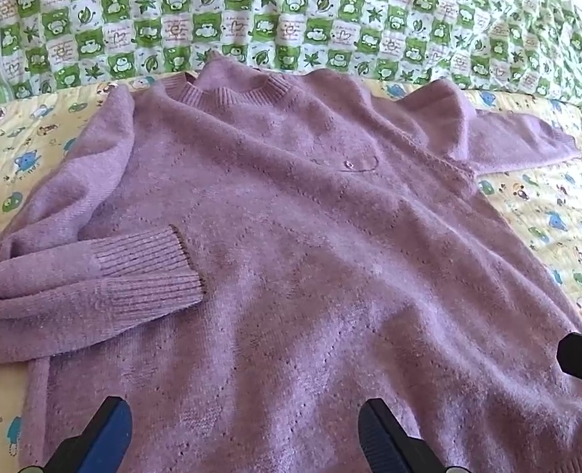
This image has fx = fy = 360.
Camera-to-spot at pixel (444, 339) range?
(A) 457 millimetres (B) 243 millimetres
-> B
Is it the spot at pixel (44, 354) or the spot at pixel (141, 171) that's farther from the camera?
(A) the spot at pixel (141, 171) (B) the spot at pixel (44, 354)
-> A
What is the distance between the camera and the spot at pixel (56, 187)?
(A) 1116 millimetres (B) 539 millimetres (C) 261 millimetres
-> C
